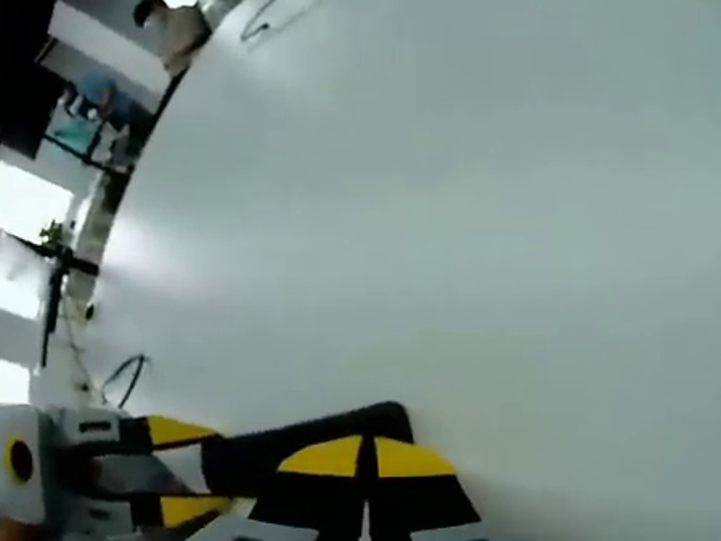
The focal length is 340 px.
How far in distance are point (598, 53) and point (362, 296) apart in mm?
192

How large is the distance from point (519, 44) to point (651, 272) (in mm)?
155

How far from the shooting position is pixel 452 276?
5.63 inches

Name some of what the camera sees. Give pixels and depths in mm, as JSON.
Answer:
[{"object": "remote", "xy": [257, 459], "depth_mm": 157}]

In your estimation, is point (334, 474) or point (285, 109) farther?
point (285, 109)

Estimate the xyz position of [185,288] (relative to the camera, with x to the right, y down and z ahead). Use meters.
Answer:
(-0.163, 0.016, 0.287)

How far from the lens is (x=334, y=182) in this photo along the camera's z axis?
0.207 metres

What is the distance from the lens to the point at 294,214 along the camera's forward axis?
220 mm

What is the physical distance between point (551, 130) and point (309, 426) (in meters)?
0.182

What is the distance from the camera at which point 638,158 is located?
105 mm

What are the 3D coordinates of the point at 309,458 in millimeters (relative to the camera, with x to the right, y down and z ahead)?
(-14, 53, 84)

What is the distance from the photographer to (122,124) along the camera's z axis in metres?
1.806

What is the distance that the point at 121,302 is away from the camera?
1.385 ft

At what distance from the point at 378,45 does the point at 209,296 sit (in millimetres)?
248

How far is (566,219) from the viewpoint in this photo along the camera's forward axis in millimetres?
120

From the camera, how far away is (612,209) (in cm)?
10.8

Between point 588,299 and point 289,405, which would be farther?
point 289,405

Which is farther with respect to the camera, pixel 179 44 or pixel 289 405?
pixel 179 44
